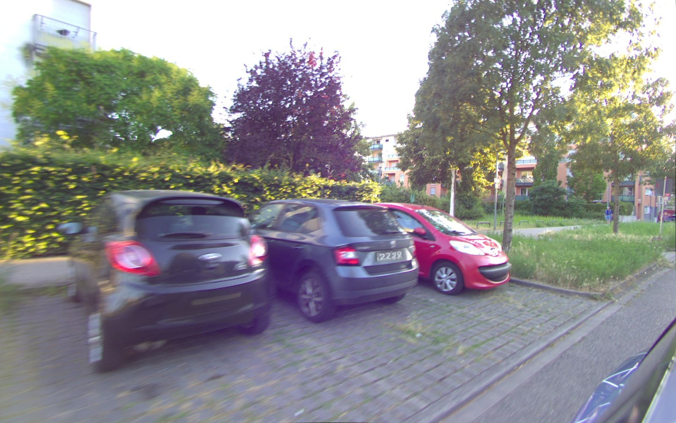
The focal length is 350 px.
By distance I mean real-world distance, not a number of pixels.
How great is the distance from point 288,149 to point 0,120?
10233 mm

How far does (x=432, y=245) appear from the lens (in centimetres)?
614

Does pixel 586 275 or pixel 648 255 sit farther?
pixel 648 255

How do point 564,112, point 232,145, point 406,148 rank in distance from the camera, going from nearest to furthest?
point 564,112
point 232,145
point 406,148

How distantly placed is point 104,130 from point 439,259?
10320 millimetres

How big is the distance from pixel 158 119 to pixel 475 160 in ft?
52.6

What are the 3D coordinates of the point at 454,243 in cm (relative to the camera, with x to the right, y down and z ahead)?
(205, 59, 592)

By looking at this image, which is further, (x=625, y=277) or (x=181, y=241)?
(x=625, y=277)

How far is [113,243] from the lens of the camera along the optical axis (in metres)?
2.97

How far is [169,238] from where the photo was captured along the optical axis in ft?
9.77

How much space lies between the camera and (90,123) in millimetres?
11781

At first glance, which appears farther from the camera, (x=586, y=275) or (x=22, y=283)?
(x=586, y=275)

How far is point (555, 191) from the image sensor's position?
140ft

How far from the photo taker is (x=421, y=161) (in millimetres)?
23731

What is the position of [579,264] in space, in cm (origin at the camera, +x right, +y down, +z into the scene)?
(474, 106, 676)

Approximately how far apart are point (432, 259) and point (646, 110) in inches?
650

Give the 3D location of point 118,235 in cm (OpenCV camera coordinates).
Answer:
(-187, 24, 303)

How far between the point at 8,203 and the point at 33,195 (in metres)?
0.39

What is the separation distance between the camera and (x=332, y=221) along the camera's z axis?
14.3ft

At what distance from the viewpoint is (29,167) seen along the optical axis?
6801 millimetres

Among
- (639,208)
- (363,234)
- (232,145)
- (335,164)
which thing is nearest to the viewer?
(363,234)

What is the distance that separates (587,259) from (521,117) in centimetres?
334

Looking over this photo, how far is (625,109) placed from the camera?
15.6 meters
